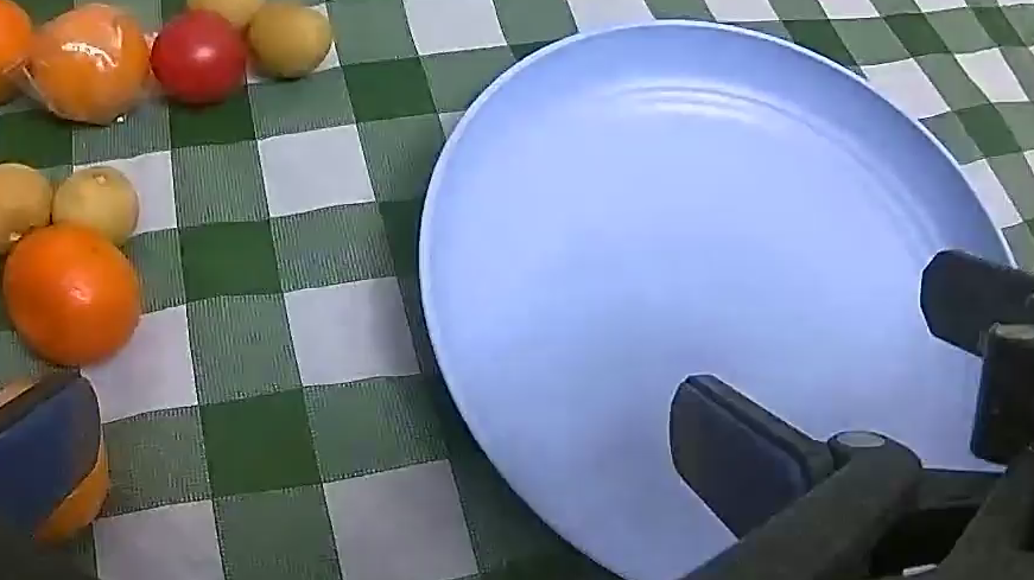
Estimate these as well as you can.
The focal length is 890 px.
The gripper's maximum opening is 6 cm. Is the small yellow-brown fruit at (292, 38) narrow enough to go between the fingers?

Yep.

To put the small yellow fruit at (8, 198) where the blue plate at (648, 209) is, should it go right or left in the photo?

right

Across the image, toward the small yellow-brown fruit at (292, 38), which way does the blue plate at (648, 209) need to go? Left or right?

left

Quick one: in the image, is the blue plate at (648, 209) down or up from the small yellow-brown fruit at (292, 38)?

down

